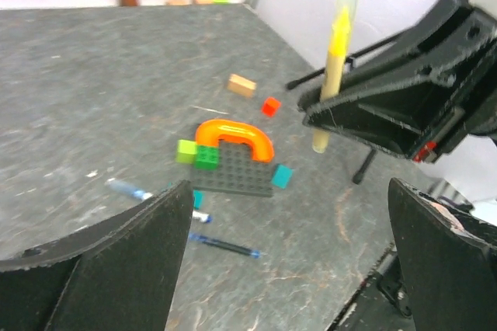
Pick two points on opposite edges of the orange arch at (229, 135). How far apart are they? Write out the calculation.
Actual size ≈ 12.8 cm
Edges: (198, 127), (273, 148)
Size in the image = sqrt((273 - 198)^2 + (148 - 127)^2) = 78 px
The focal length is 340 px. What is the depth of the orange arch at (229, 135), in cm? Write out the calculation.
Distance from the camera = focal length * actual size / size in the image = 340 * 12.8 / 78 = 55.8 cm
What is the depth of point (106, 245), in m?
0.080
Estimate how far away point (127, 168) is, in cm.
46.1
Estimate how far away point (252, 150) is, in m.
0.570
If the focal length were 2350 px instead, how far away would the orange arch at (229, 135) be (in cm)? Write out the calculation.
Distance from the camera = focal length * actual size / size in the image = 2350 * 12.8 / 78 = 385.6 cm
